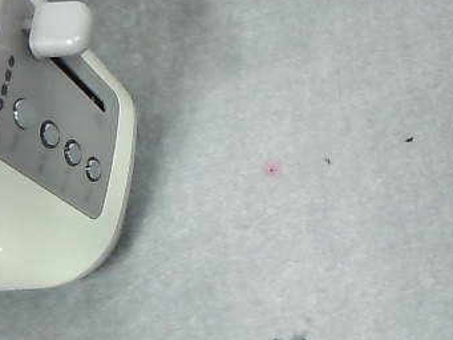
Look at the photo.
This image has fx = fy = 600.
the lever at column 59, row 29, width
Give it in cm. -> 2.9cm
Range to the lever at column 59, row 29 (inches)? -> 10.9in
